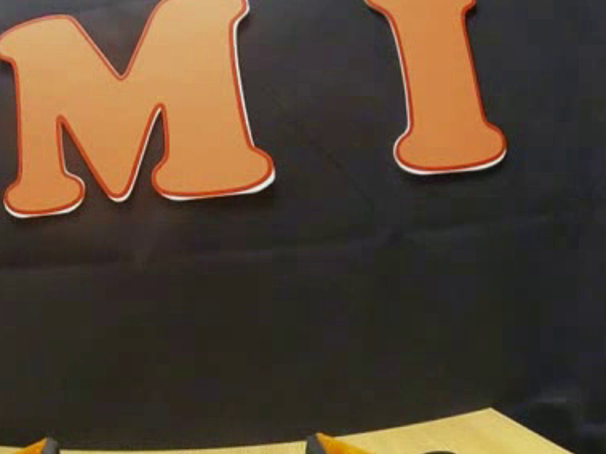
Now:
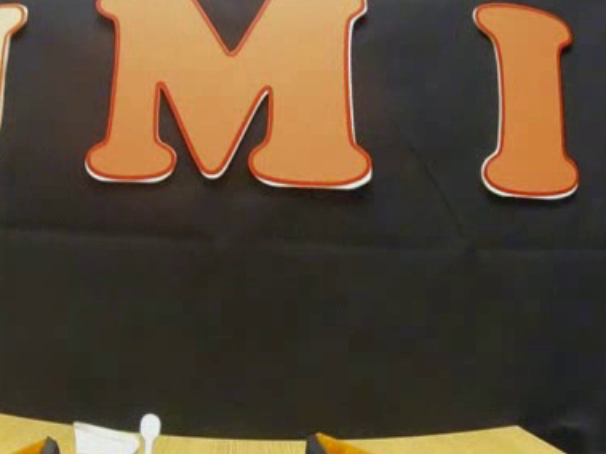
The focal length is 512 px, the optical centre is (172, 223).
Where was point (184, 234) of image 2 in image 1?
[107, 257]
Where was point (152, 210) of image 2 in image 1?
[73, 238]
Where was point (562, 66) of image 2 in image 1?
[468, 30]
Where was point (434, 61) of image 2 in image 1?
[328, 49]
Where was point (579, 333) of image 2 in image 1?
[538, 303]
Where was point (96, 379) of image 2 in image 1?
[56, 405]
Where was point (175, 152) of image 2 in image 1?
[82, 181]
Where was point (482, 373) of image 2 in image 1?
[436, 358]
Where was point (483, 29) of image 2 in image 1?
[376, 7]
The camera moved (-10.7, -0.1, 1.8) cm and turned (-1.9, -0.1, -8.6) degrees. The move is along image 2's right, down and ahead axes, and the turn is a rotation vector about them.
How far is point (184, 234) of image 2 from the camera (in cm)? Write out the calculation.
Match in image 1: (107, 257)
Lens distortion: small
Corrected for the turn = (107, 257) rotated by (1.9, 0.1, 8.6) degrees = (105, 230)
Shift in x = 105 - 184 = -79 px
Pixels from centre = 105 - 172 = -67 px
Depth = (focal length * move right - pixels from centre * move ahead) / shift = (512 * (-10.7) - (-67) * 1.8) / (-79) = (-5478.4 - (-120.6)) / (-79) = -5357.8 / (-79) = 67.8 cm
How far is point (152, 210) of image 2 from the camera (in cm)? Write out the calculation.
Match in image 1: (73, 238)
Lens distortion: small
Corrected for the turn = (73, 238) rotated by (1.9, 0.1, 8.6) degrees = (74, 206)
Shift in x = 74 - 152 = -78 px
Pixels from centre = 74 - 172 = -98 px
Depth = (focal length * move right - pixels from centre * move ahead) / shift = (512 * (-10.7) - (-98) * 1.8) / (-78) = (-5478.4 - (-176.4)) / (-78) = -5302 / (-78) = 68.0 cm
